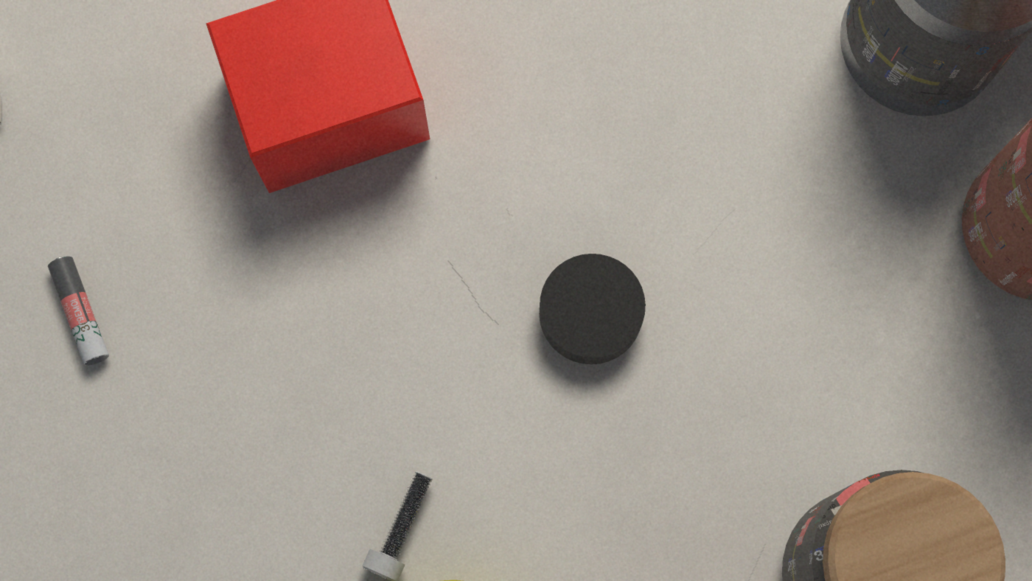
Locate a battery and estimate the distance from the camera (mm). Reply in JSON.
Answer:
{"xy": [78, 310], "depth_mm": 719}

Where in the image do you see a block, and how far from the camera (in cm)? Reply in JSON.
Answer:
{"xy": [318, 85], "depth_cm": 69.1}

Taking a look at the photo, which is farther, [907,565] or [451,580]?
[451,580]

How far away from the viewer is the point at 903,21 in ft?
2.193

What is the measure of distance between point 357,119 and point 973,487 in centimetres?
28.3

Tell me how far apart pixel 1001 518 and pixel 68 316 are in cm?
37.9

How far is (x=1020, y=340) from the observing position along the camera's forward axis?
2.385 ft

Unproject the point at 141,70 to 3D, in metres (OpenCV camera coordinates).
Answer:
(-0.156, -0.092, 0.750)

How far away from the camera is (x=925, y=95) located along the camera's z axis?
72.0cm

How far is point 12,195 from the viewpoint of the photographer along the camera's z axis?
0.739 m

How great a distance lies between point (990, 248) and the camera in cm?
70.2

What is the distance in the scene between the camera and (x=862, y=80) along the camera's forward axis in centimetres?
74.1

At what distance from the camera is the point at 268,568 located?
0.709m

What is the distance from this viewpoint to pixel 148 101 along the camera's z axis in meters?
0.748

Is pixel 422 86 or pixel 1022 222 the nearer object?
pixel 1022 222

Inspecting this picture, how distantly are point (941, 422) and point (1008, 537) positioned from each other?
52mm

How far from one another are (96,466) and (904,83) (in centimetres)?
35.5

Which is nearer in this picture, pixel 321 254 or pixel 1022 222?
pixel 1022 222

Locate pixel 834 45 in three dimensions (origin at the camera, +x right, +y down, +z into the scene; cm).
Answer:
(13.3, -10.2, 75.2)
